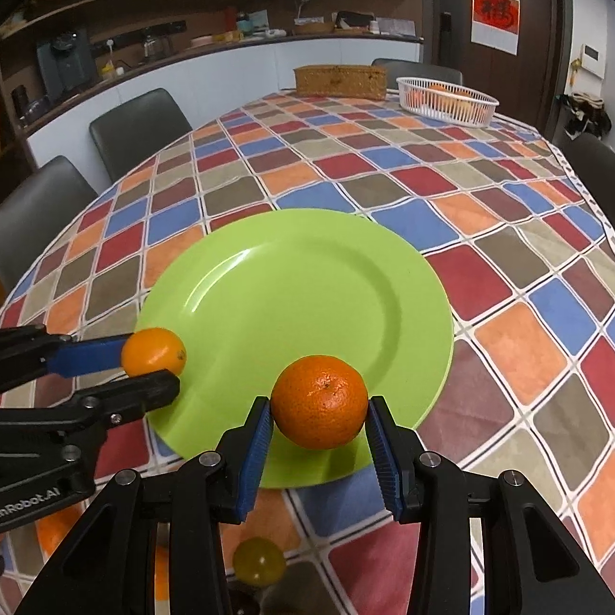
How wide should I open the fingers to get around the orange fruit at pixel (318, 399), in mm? ~39 millimeters
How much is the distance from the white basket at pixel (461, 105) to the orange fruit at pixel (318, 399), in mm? ~707 millimeters
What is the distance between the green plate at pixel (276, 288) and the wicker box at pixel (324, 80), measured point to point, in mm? ~752 millimeters
